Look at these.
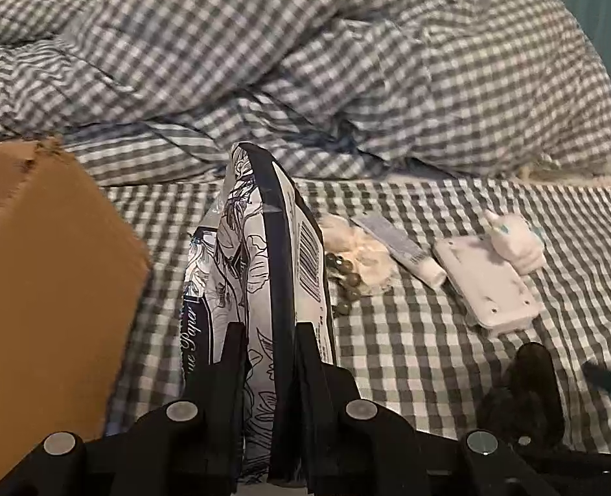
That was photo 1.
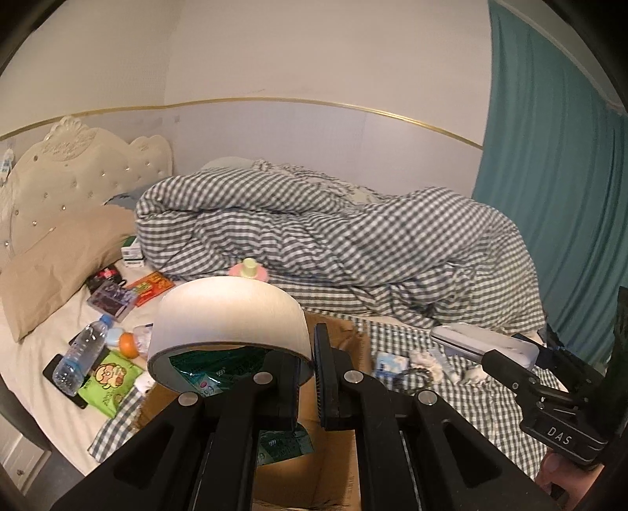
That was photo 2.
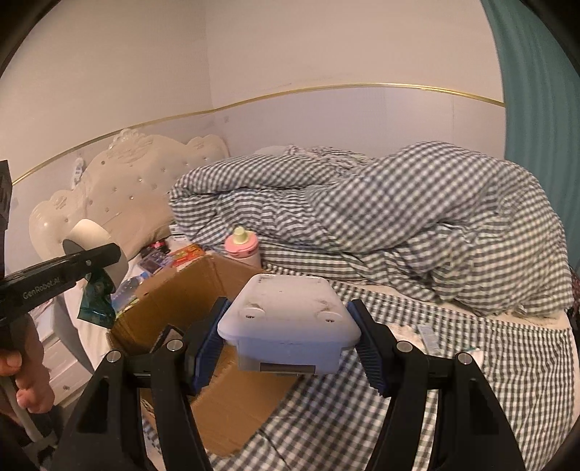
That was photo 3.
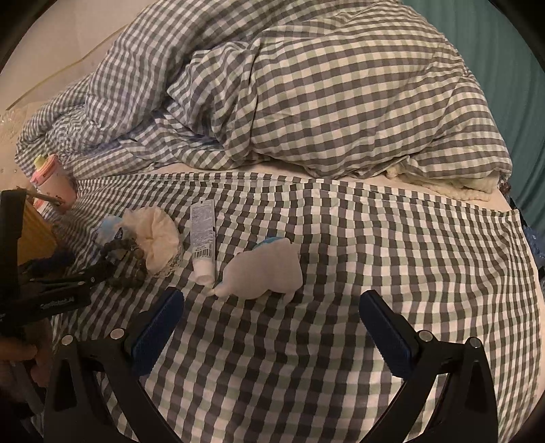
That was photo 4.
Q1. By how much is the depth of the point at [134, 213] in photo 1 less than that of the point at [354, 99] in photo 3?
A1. 65.3 cm.

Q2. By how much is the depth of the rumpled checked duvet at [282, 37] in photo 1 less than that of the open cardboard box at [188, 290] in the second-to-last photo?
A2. 5.6 cm.

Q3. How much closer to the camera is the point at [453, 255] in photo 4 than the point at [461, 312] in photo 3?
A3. 22.9 cm.

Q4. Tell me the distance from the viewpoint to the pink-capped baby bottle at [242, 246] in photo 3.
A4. 52.5 cm.

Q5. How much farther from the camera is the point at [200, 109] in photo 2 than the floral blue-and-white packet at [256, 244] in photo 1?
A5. 109.2 cm.

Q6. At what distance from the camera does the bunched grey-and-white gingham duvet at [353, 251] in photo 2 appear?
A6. 53.3 cm.

